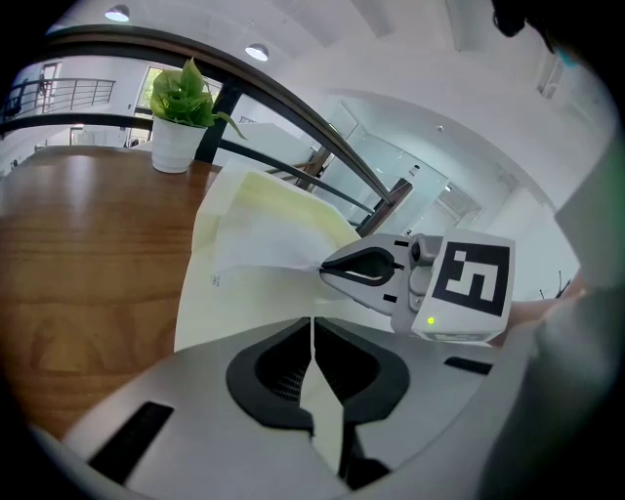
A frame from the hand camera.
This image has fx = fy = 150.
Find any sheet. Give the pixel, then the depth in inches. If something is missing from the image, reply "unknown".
(264, 243), 9 inches
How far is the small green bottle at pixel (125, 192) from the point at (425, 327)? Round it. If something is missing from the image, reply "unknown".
unknown
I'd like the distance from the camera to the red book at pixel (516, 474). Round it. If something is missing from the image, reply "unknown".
unknown
